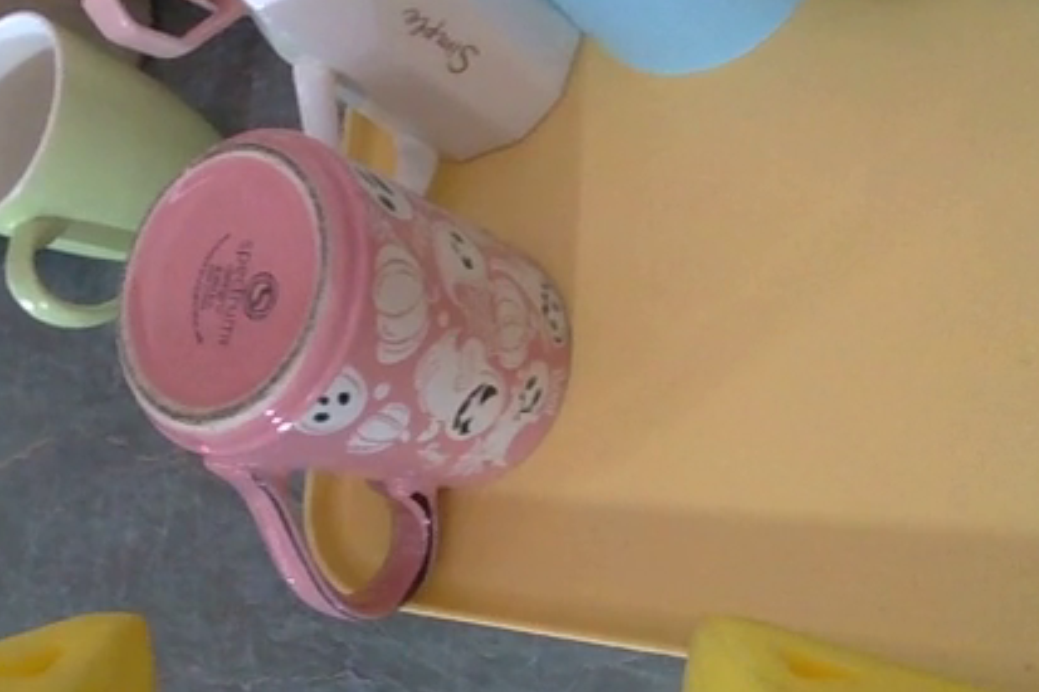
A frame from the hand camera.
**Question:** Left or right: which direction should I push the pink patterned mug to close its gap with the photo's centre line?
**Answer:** right

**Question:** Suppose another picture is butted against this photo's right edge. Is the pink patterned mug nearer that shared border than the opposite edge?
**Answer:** no

